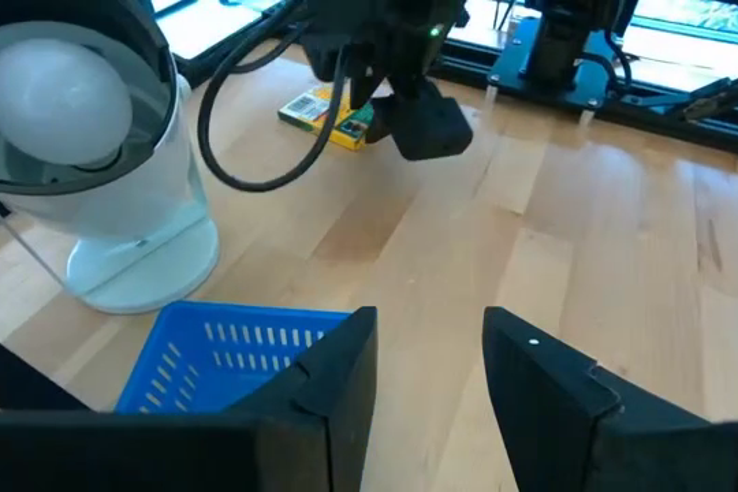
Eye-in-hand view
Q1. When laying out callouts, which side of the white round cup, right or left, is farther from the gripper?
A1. left

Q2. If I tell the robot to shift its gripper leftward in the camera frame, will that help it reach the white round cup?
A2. yes

